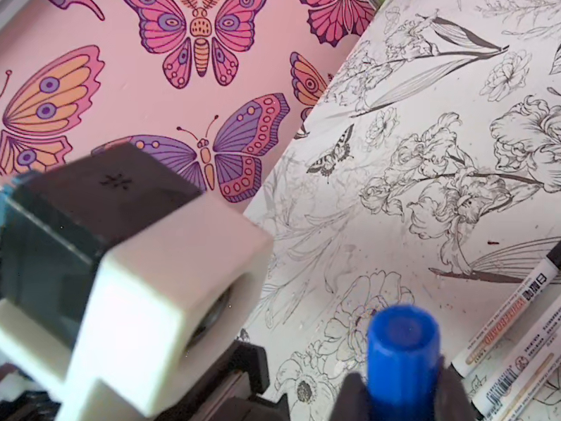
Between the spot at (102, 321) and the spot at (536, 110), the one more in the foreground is the spot at (102, 321).
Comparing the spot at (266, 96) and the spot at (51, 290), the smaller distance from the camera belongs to the spot at (51, 290).
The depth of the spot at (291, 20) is 0.787 meters.
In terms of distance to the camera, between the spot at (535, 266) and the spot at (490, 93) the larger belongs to the spot at (490, 93).
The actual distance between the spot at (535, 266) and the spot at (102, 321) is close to 0.303 meters.
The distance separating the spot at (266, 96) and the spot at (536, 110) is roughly 0.495 meters.
